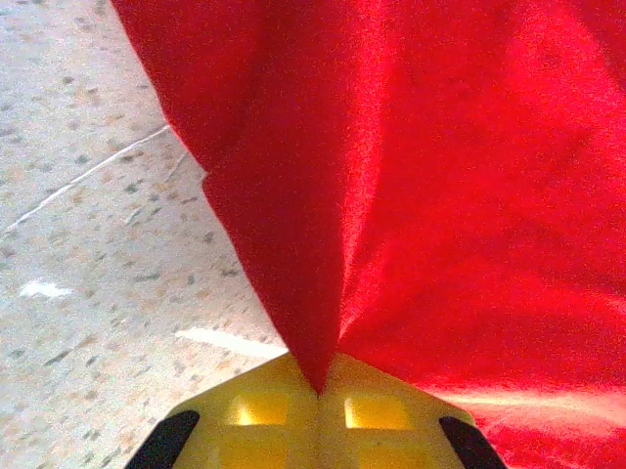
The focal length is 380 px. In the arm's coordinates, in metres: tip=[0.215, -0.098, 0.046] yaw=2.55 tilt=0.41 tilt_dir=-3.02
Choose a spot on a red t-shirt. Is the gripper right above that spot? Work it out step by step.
Red t-shirt: at (411, 186)
Where the gripper would land: (293, 331)
Gap right in the image ≈ 0.044 m
Gap up in the image ≈ 0.042 m
Image right, in the arm's axes = (cos(yaw), sin(yaw)) = (cos(2.55), sin(2.55)) = (-0.830, 0.558)
Image up, in the arm's axes = (-sin(yaw), cos(yaw)) = (-0.558, -0.830)
Move = gap right × image right + gap up × image up = 0.044 × (-0.830, 0.558) + 0.042 × (-0.558, -0.830) = (-0.060, -0.010) m
Goal = tip + move = (0.215, -0.098) + (-0.060, -0.010) = (0.155, -0.108) m
Distance to move = √((-0.060)² + (-0.010)²) = 0.061 m
Lined up (within 0.02 m)? 0.061 ≥ 0.02, so no
